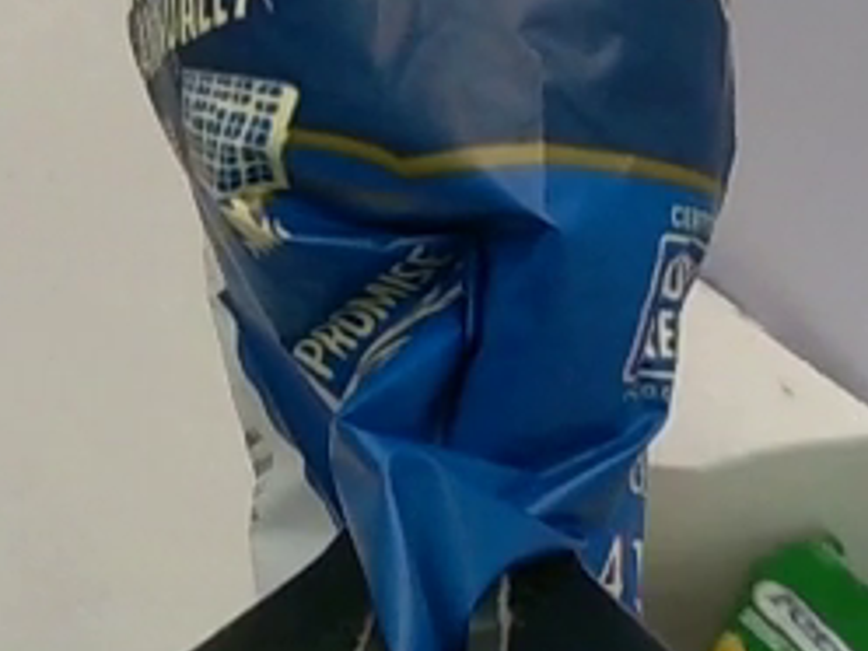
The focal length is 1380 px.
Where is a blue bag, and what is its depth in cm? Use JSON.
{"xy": [439, 26], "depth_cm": 9.9}
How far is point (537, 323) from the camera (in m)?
0.107
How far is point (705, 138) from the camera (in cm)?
11.2
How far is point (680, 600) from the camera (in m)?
0.438
